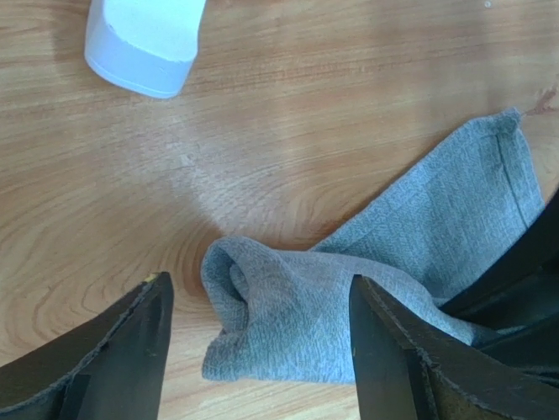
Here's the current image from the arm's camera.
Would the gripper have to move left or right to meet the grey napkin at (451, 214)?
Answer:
right
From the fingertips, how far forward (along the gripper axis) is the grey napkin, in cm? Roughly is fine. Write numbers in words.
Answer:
eight centimetres
